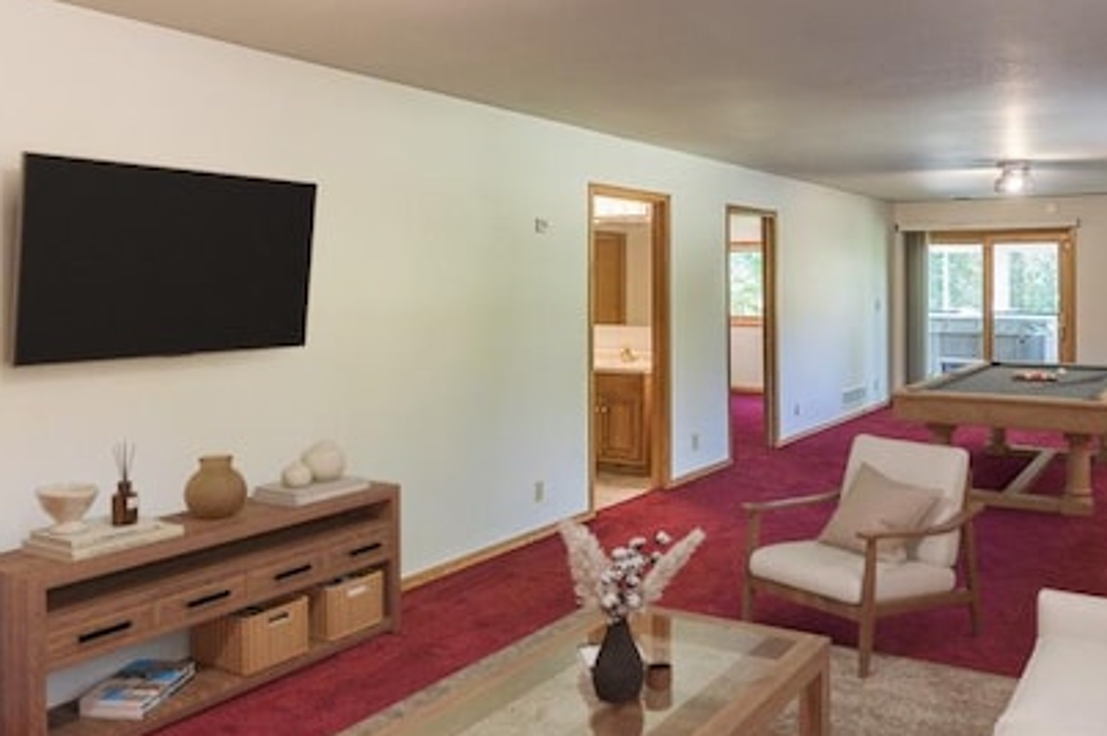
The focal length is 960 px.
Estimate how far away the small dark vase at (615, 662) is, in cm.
253.5
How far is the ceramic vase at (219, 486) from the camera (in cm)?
346.9
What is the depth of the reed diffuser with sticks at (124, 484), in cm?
325.6
